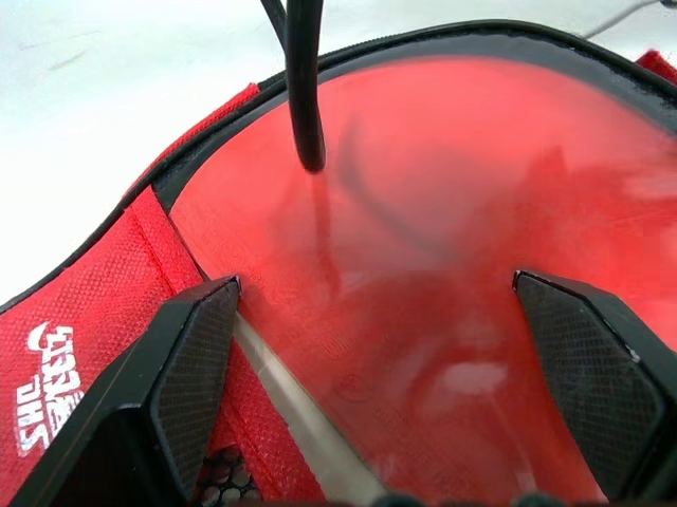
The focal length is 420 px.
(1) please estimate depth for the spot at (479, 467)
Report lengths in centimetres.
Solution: 8.4
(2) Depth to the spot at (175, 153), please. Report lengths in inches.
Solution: 5.2
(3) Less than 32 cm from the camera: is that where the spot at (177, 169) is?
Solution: yep
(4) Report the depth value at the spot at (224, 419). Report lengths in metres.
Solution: 0.087
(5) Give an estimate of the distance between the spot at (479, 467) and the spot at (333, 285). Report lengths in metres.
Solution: 0.052
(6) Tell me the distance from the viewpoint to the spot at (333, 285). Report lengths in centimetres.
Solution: 10.6
